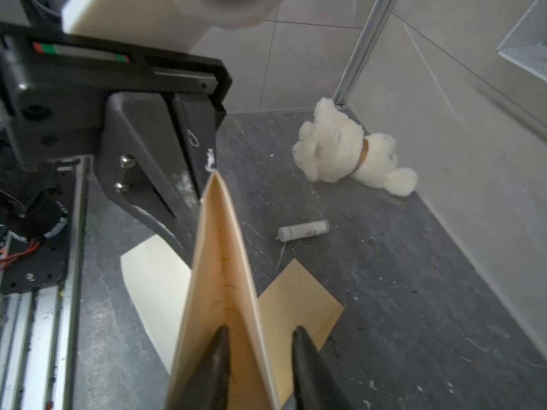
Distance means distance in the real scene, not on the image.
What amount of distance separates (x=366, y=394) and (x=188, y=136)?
0.40 meters

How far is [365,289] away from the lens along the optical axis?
417mm

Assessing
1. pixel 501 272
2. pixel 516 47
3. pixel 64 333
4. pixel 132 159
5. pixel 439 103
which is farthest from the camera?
pixel 439 103

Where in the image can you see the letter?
(222, 284)

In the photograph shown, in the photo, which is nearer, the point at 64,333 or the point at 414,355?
the point at 64,333

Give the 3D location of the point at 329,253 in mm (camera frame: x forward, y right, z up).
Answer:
(441, 103, -86)

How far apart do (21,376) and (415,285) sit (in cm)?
59.7

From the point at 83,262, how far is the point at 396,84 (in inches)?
30.72

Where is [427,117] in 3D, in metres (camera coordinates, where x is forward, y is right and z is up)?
(0.571, 0.366, 0.196)

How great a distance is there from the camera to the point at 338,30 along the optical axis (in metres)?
0.63

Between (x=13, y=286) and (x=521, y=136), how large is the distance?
0.84 m

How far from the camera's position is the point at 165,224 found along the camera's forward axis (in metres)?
0.12

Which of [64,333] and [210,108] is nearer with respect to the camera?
[210,108]

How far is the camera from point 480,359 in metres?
0.40

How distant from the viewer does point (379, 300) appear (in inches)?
16.20

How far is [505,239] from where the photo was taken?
474mm

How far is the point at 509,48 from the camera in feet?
1.17

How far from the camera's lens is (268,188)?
1.620ft
